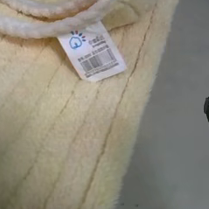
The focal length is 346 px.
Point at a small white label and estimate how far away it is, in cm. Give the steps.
Pixel: (94, 52)
Endpoints: (80, 31), (106, 77)
Apparent size = sqrt((106 - 80)^2 + (77 - 31)^2) = 53 px
Real size: about 2.7 cm
Distance from the camera = focal length * real size / apparent size = 346 * 2.7 / 53 = 17.6 cm
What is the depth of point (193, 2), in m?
0.235
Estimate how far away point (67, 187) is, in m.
0.138
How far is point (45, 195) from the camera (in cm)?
13.4
